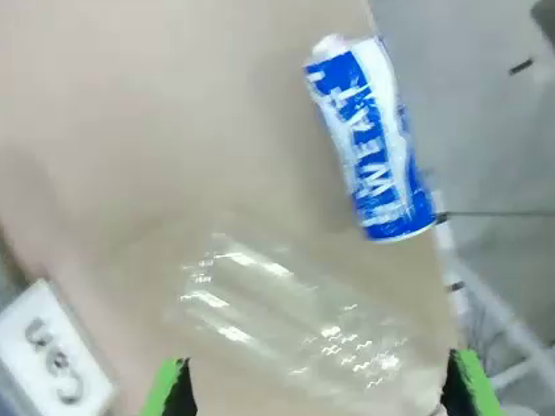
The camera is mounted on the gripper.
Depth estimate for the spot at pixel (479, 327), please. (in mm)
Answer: 1377 millimeters, roughly.
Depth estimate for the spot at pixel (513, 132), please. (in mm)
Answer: 1232 millimeters, roughly.
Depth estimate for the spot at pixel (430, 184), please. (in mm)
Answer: 1256 millimeters, roughly.
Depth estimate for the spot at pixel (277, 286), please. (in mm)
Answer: 346 millimeters, roughly.
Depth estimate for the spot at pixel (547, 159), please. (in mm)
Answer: 1262 millimeters, roughly.
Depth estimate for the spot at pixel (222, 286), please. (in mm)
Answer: 343 millimeters, roughly.
